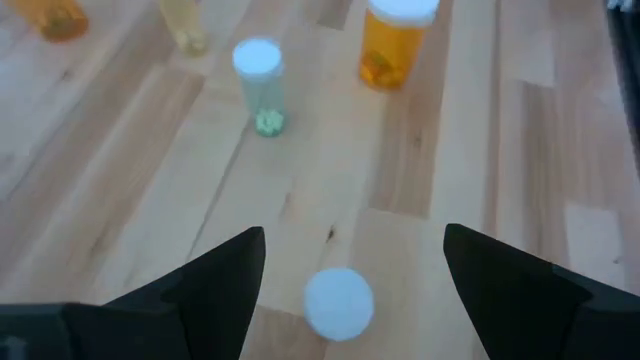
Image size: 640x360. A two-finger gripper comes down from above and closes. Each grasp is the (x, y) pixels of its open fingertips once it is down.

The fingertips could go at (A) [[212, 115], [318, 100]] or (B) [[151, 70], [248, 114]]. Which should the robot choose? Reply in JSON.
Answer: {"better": "A", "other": "finger_hits_object"}

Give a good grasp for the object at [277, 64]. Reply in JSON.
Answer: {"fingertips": [[224, 99], [302, 88]]}

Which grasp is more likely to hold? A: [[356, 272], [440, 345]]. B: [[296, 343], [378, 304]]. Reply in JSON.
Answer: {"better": "B", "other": "finger_hits_object"}

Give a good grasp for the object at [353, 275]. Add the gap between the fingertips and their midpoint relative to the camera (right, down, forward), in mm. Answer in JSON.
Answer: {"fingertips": [[294, 272], [373, 348]], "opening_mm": 49, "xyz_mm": [5, 59, 151]}

